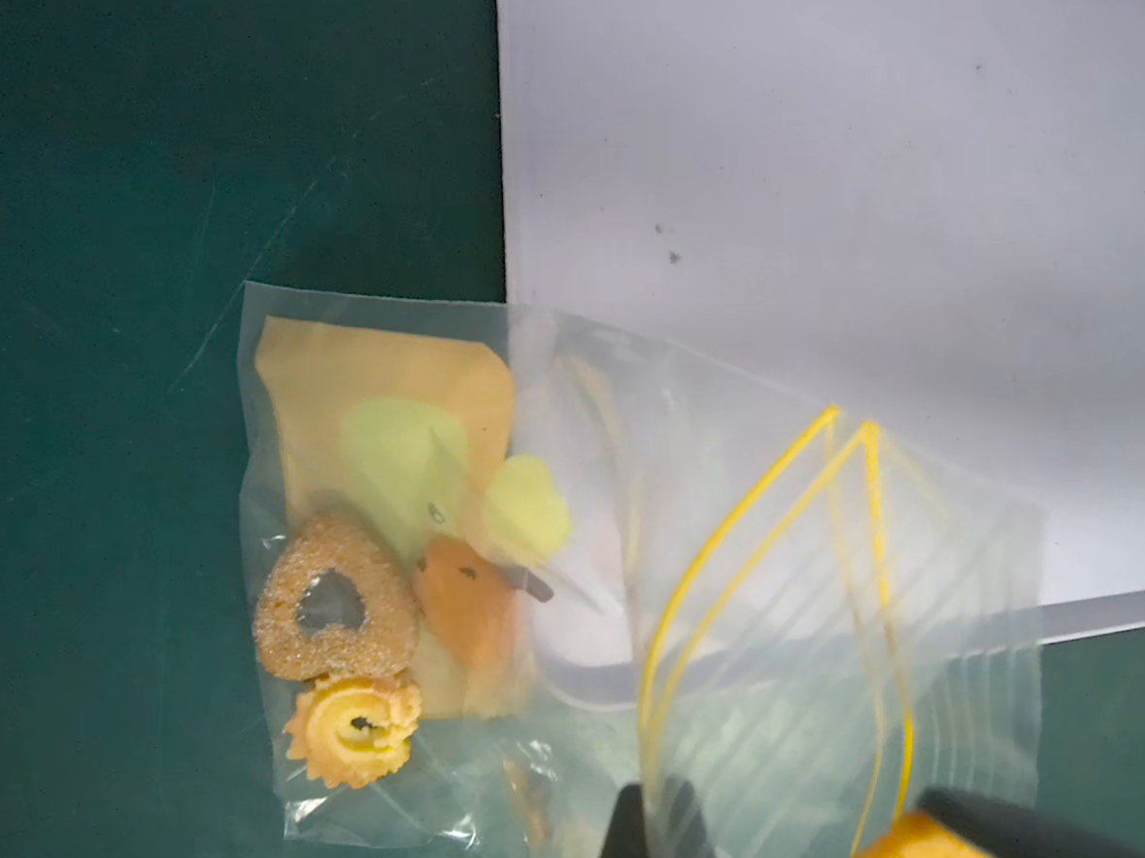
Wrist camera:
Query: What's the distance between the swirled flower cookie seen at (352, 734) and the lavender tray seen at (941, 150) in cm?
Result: 28.6 cm.
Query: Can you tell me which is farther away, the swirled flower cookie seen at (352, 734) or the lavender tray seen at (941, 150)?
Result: The lavender tray.
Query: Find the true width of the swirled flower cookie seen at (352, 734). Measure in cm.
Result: 3.7 cm.
